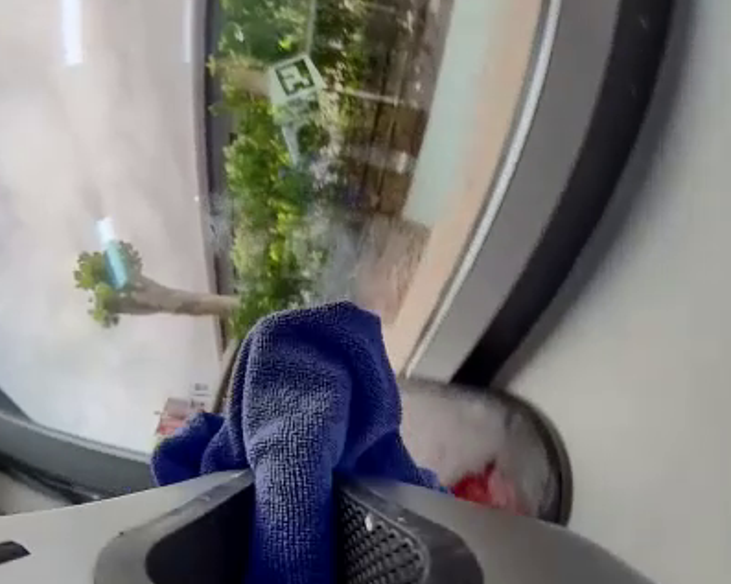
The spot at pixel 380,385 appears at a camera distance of 104 millimeters.
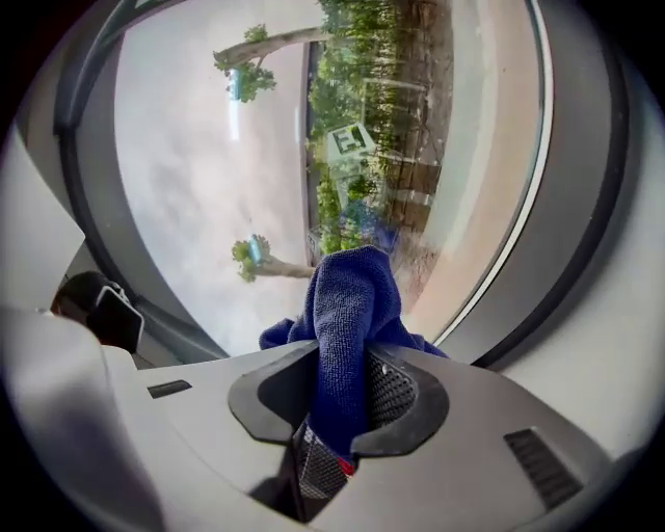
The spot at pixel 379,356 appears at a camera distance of 76 millimeters.
